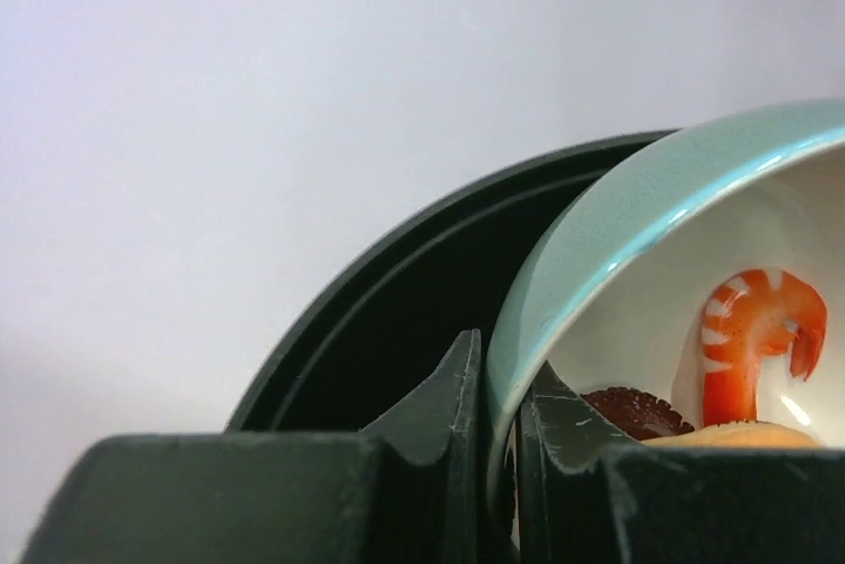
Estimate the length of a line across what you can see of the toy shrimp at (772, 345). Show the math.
Real size ≈ 4.0 cm
Edges: (702, 347), (822, 345)
Size in pixels = √((822 - 702)² + (347 - 345)²) = 120 px
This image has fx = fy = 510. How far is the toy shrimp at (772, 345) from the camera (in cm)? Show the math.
Distance from the camera = focal length · real size / size in pixels = 510 · 4.0 / 120 = 17.0 cm
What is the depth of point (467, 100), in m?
0.35
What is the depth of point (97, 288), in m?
0.36
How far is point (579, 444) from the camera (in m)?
0.07
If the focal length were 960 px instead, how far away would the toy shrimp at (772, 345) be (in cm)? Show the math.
Distance from the camera = focal length · real size / size in pixels = 960 · 4.0 / 120 = 32.0 cm
